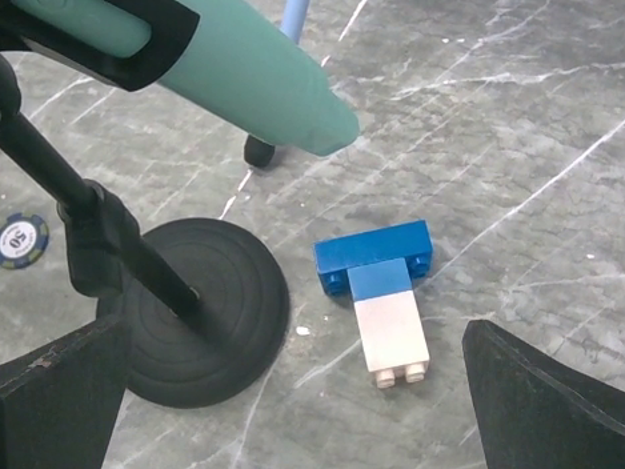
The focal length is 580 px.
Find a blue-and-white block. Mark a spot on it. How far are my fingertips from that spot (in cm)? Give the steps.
Where the fingertips would meet: at (293, 331), depth ≈ 14.9 cm
Blue-and-white block: at (369, 261), depth ≈ 31.4 cm
Ahead = object depth - fingertip depth = 31.4 - 14.9 = 16.5 cm
Right of the fingertips ≈ 3.5 cm
Down from the fingertips ≈ -1.7 cm
Total distance = √(ahead² + right² + down²) = √(16.5² + 3.5² + (-1.7)²) = 17.0 cm
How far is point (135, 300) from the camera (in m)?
0.343
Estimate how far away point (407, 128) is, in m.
0.380
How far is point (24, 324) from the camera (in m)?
0.362
